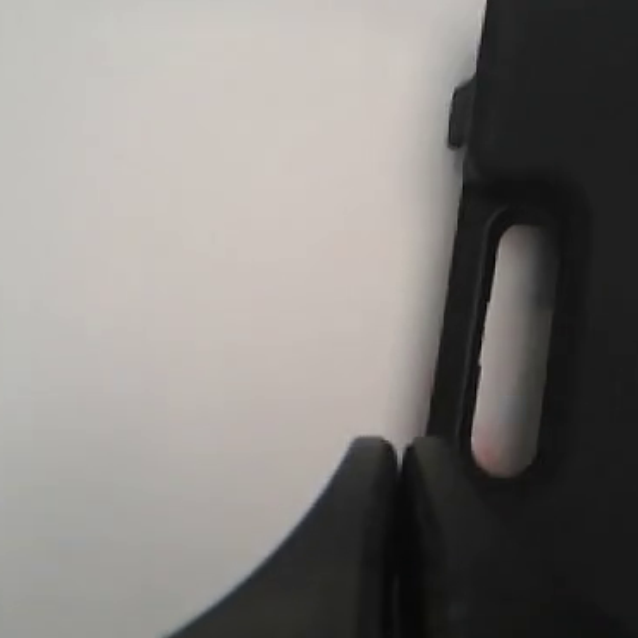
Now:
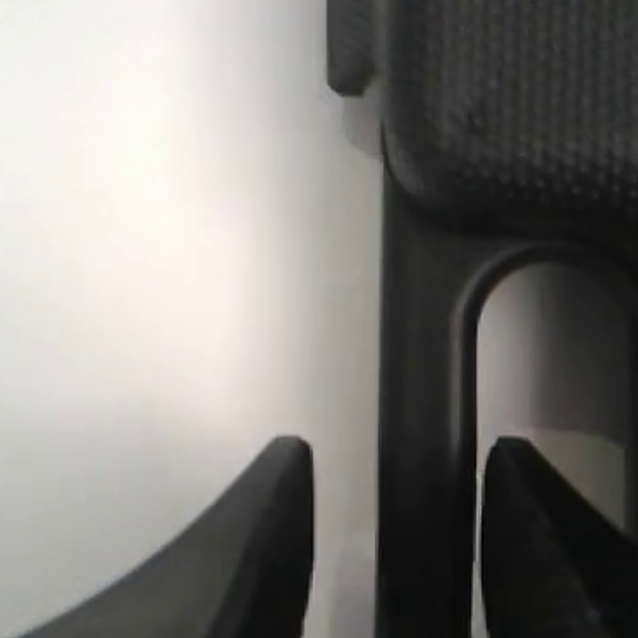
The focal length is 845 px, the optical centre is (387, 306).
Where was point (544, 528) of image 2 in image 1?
on the gripper
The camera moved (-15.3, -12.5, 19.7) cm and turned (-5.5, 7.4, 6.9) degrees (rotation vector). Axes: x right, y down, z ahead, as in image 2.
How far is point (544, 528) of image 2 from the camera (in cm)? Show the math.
Match in image 1: it moves with the camera, so can't triangulate
Estimated depth ≈ 9.0 cm
